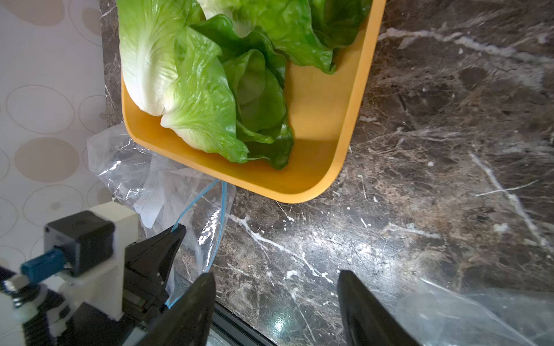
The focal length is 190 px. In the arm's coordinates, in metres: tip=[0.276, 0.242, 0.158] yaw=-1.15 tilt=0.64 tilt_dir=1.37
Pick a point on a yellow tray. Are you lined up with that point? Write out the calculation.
Yellow tray: pixel (324, 97)
Going straight down, the gripper lands at: (344, 206)
Error right in the picture ≈ -0.026 m
Error up in the picture ≈ 0.113 m
Picture right, in the arm's axes = (cos(yaw), sin(yaw)) = (cos(-1.15), sin(-1.15)) = (0.408, -0.913)
Picture up, in the arm's axes = (-sin(yaw), cos(yaw)) = (0.913, 0.408)
Move = error right × picture right + error up × picture up = -0.026 × (0.408, -0.913) + 0.113 × (0.913, 0.408) = (0.093, 0.070) m
Goal = tip + move = (0.276, 0.242) + (0.093, 0.070) = (0.369, 0.312) m
Length of the move = √(0.093² + 0.070²) = 0.116 m
Lined up (within 0.02 m)? 0.116 ≥ 0.02, so no
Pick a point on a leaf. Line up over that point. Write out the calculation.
Leaf: pixel (200, 112)
Going straight down, the gripper lands at: (344, 206)
Error right in the picture ≈ -0.108 m
Error up in the picture ≈ 0.091 m
Picture right, in the arm's axes = (cos(yaw), sin(yaw)) = (cos(-1.15), sin(-1.15)) = (0.408, -0.913)
Picture up, in the arm's axes = (-sin(yaw), cos(yaw)) = (0.913, 0.408)
Move = error right × picture right + error up × picture up = -0.108 × (0.408, -0.913) + 0.091 × (0.913, 0.408) = (0.039, 0.136) m
Goal = tip + move = (0.276, 0.242) + (0.039, 0.136) = (0.315, 0.378) m
Length of the move = √(0.039² + 0.136²) = 0.141 m
Lined up to begin with (within 0.02 m)? 0.141 ≥ 0.02, so no
